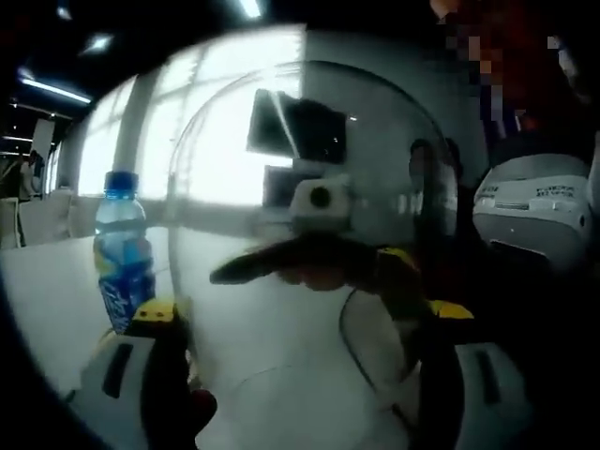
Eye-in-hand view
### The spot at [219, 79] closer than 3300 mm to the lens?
yes

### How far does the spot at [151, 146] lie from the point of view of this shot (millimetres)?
1580 mm

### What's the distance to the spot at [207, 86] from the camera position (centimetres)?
149.5 cm

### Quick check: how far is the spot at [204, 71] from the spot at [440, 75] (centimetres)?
232.9 cm

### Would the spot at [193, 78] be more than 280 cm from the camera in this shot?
no

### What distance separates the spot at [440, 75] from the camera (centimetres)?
110.2 cm

